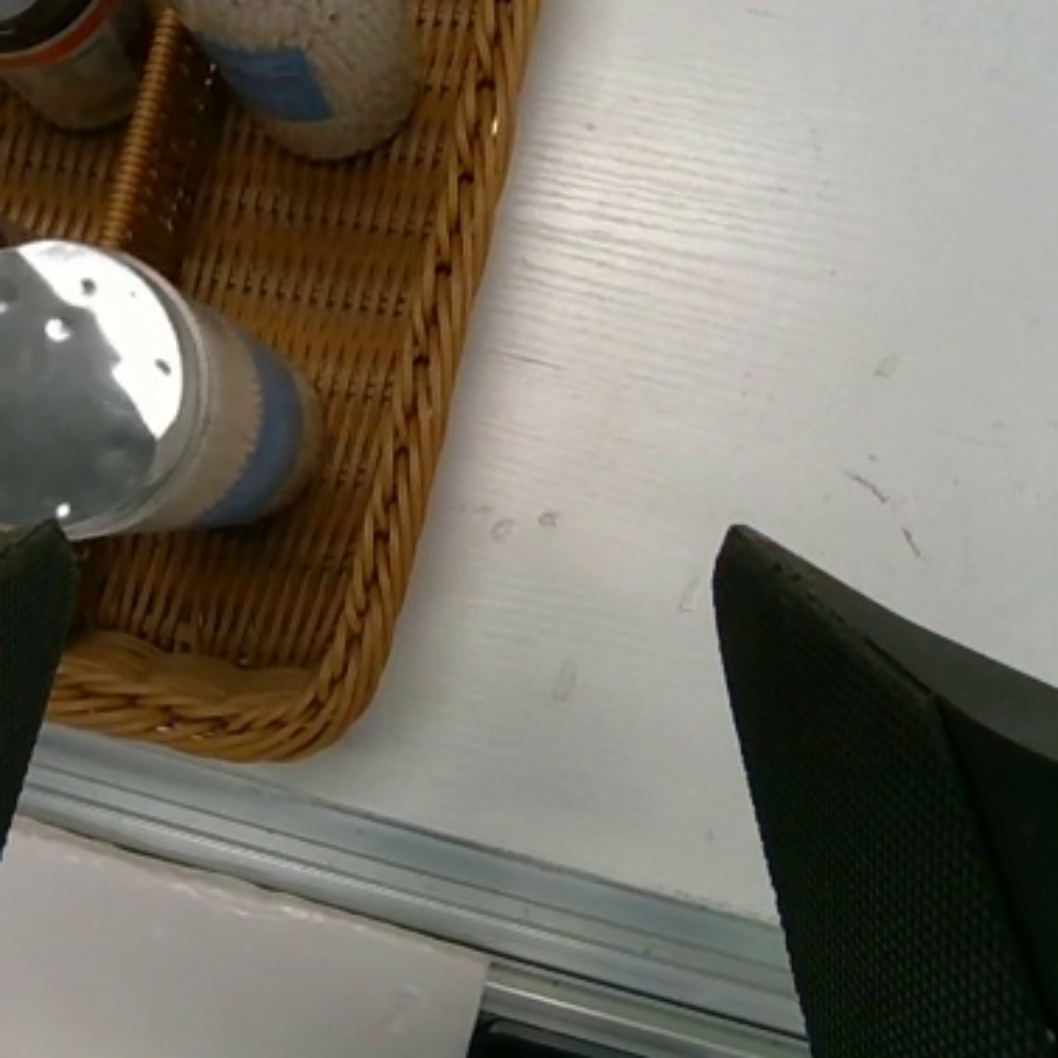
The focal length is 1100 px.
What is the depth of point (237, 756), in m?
0.298
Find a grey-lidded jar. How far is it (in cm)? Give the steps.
Position in the image: (77, 397)
Edges: (92, 537), (133, 260)
Span in pixels = √((133 - 92)² + (537 - 260)²) = 280 px
True span ≈ 5.3 cm
Distance from the camera = focal length · true span / span in pixels = 1100 · 5.3 / 280 = 20.8 cm
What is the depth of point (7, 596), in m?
0.129
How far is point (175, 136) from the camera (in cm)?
34.1
